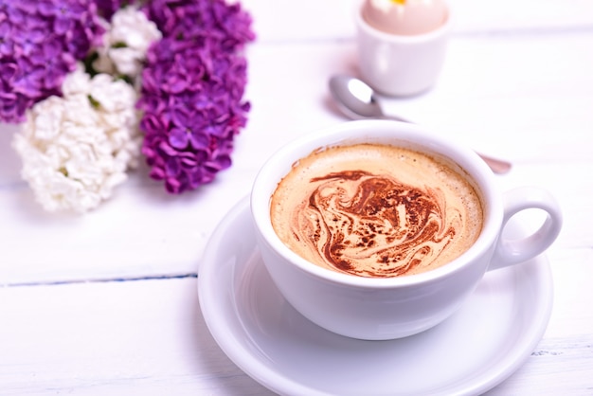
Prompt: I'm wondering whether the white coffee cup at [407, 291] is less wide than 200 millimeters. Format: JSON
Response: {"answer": true}

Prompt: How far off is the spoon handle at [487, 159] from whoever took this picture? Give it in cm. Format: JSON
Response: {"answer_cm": 56.2}

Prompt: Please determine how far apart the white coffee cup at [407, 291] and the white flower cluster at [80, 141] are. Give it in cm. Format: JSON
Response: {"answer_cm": 19.5}

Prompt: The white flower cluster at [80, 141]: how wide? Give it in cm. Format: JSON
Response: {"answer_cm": 5.6}

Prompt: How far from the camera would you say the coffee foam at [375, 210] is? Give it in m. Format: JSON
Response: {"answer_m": 0.471}

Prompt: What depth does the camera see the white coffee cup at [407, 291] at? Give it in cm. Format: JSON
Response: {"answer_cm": 42.3}

